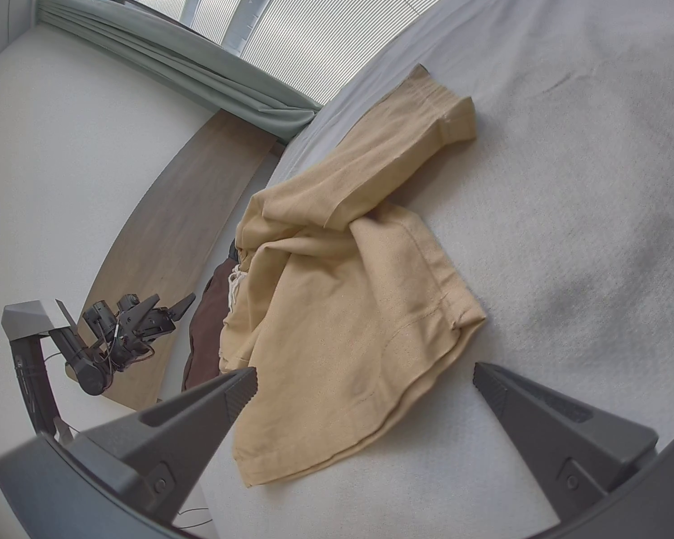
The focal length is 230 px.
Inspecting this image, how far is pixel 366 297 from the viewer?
0.478ft

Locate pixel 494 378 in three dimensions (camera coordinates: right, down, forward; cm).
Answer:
(5.1, 3.7, 6.4)

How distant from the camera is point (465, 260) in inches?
3.86

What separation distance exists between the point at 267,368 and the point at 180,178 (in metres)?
1.14

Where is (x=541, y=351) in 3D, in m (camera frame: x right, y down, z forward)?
(0.068, 0.029, 0.059)

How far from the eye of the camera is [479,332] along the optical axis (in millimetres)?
81

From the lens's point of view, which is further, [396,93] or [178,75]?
[178,75]

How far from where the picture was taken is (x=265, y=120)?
1.07 metres

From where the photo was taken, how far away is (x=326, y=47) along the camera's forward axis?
821 millimetres

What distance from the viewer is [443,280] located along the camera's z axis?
0.10 metres

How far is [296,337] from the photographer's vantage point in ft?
0.59

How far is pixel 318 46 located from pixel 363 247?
124.1cm

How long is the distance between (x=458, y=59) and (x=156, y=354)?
1.14 m

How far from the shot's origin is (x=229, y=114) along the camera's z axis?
112.9 centimetres

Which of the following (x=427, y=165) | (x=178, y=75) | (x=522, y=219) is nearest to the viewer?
(x=522, y=219)

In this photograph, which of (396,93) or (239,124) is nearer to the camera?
(396,93)

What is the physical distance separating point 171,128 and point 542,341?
4.916ft

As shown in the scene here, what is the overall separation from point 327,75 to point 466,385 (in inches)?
53.22

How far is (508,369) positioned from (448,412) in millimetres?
30

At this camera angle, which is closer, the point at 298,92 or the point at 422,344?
the point at 422,344

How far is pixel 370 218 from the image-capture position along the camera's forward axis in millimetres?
151

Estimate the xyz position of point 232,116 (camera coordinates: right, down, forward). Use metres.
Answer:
(-0.625, -0.861, 1.137)

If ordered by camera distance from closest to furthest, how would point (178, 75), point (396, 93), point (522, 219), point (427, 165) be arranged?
point (522, 219) → point (427, 165) → point (396, 93) → point (178, 75)
